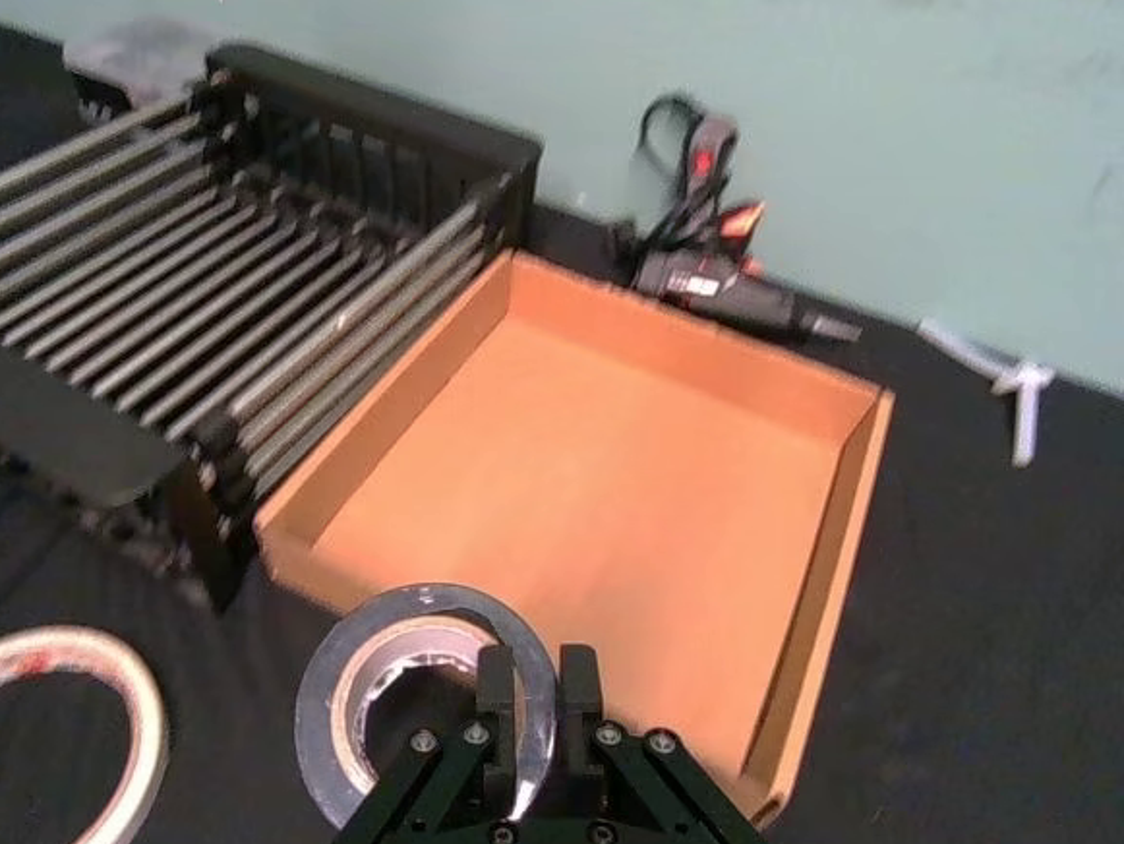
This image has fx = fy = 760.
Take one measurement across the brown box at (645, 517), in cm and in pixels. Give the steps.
Actual size ≈ 20.1 cm
Opposite edges: (377, 384), (838, 614)
Apparent size = sqrt((838 - 377)^2 + (614 - 384)^2) = 515 px
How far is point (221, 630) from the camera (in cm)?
29.1
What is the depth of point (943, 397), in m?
0.402
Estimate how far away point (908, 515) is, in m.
0.348
